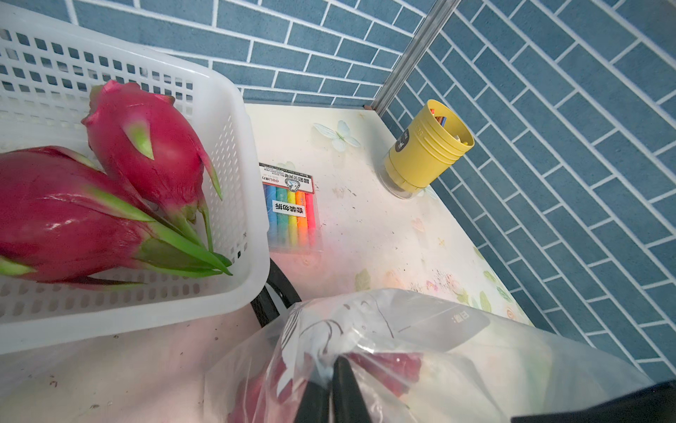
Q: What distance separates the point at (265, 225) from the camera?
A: 21.1 cm.
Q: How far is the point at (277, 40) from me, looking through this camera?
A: 40.4 cm.
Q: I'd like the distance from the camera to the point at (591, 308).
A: 47.7 cm.
